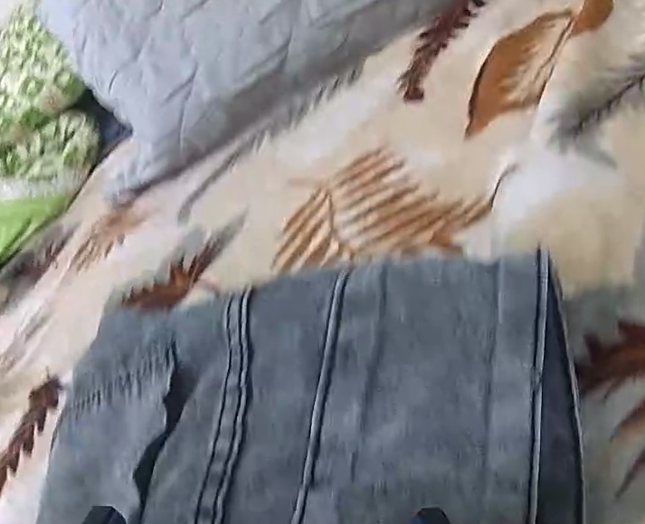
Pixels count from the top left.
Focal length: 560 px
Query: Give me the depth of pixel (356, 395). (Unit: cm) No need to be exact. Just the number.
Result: 17
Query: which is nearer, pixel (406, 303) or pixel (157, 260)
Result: pixel (406, 303)
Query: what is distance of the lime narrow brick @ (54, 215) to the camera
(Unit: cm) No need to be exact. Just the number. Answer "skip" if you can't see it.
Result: skip
